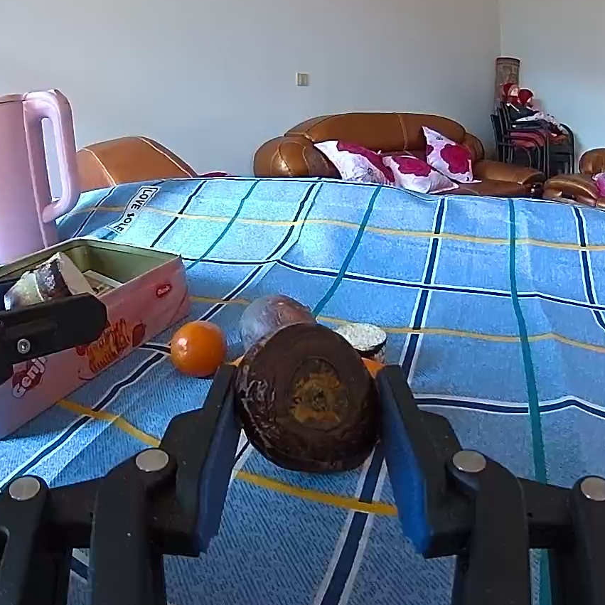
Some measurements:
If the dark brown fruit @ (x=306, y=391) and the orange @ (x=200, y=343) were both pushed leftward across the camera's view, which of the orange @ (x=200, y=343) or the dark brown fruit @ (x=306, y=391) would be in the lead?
The orange
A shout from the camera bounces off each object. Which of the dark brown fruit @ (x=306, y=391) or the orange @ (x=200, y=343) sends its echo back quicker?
The dark brown fruit
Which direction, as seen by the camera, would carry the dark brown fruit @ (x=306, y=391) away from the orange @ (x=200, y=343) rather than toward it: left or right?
Right
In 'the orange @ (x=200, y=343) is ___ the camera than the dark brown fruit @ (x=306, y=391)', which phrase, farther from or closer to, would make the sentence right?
Farther from
